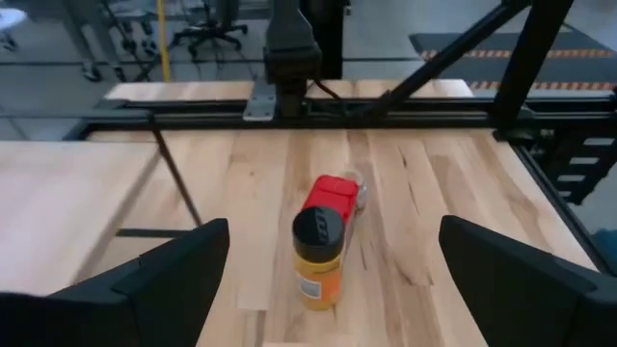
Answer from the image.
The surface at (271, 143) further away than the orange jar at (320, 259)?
Yes
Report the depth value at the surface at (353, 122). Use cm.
55.1
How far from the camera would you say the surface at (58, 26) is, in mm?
3226
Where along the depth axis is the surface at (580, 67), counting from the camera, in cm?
233.5
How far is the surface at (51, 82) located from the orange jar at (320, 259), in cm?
297.9
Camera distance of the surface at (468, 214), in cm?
40.7
